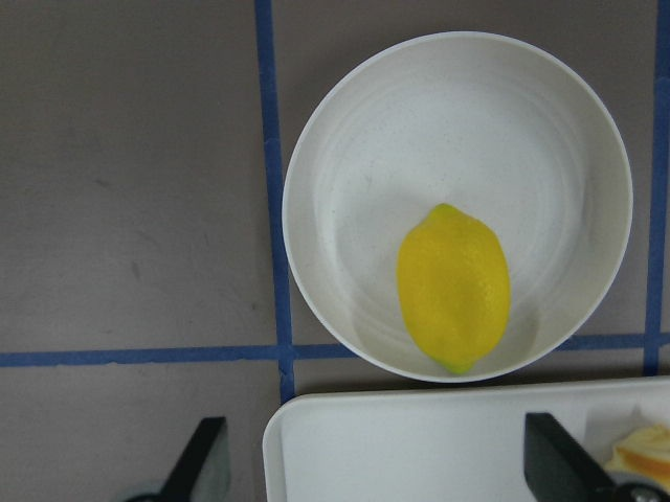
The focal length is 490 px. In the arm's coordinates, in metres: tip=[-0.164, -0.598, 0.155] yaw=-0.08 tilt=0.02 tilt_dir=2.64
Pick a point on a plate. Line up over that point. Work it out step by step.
Plate: at (419, 137)
Where the gripper would land: (361, 320)
Offset right in the image ≈ 0.036 m
Offset up in the image ≈ 0.111 m
Image right, in the arm's axes = (cos(yaw), sin(yaw)) = (cos(-0.08), sin(-0.08)) = (0.997, -0.080)
Image up, in the arm's axes = (-sin(yaw), cos(yaw)) = (0.080, 0.997)
Move = offset right · image right + offset up · image up = 0.036 · (0.997, -0.080) + 0.111 · (0.080, 0.997) = (0.045, 0.108) m
Goal = tip + move = (-0.164, -0.598) + (0.045, 0.108) = (-0.119, -0.490) m
Distance to move = √(0.045² + 0.108²) = 0.117 m
Lined up before the move (within 0.02 m)? 0.117 ≥ 0.02, so no
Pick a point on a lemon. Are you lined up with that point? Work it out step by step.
Lemon: at (452, 286)
Where the gripper would land: (361, 320)
Offset right in the image ≈ 0.045 m
Offset up in the image ≈ 0.030 m
Image right, in the arm's axes = (cos(yaw), sin(yaw)) = (cos(-0.08), sin(-0.08)) = (0.997, -0.080)
Image up, in the arm's axes = (-sin(yaw), cos(yaw)) = (0.080, 0.997)
Move = offset right · image right + offset up · image up = 0.045 · (0.997, -0.080) + 0.030 · (0.080, 0.997) = (0.047, 0.026) m
Goal = tip + move = (-0.164, -0.598) + (0.047, 0.026) = (-0.117, -0.572) m
Distance to move = √(0.047² + 0.026²) = 0.054 m
Lined up (within 0.02 m)? 0.054 ≥ 0.02, so no
